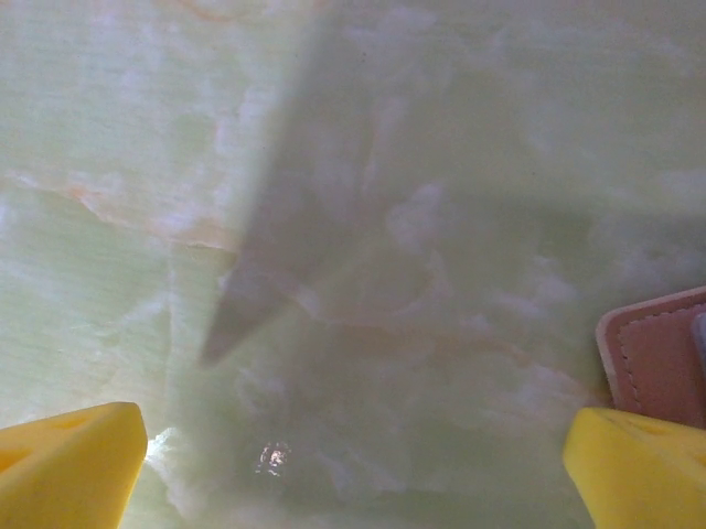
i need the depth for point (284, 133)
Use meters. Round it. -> 0.10 m
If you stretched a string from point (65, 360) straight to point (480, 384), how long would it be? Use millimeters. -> 99 mm
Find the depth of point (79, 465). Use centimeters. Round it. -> 7 cm
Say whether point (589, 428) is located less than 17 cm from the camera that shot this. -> Yes
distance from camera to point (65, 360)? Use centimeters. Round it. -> 10 cm
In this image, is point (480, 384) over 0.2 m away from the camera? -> No
